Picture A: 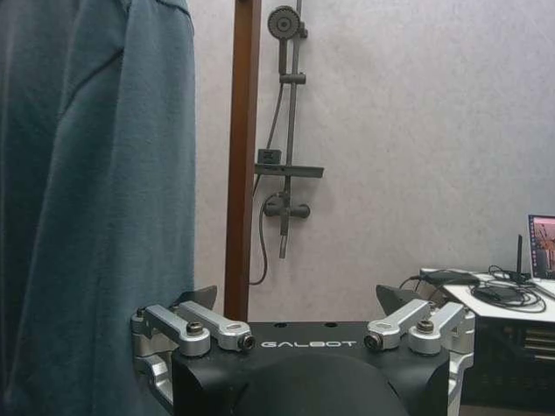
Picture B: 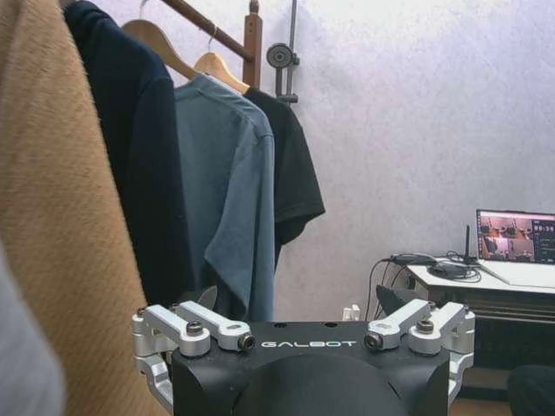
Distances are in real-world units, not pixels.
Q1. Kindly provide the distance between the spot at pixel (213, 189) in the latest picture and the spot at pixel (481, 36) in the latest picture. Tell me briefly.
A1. Best guess: 1.72 m.

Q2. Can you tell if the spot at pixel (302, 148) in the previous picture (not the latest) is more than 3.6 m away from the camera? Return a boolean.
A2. False

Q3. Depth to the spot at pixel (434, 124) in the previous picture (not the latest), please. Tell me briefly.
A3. Around 1.40 m.

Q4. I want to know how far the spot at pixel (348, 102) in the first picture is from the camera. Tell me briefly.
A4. Close to 1.42 m.

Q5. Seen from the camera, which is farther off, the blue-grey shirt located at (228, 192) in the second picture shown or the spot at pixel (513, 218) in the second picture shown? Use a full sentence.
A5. That would be the spot at pixel (513, 218) in the second picture shown.

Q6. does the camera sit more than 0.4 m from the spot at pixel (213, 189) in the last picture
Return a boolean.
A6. True

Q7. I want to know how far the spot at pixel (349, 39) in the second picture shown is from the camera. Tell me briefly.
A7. 1.69 m, roughly.

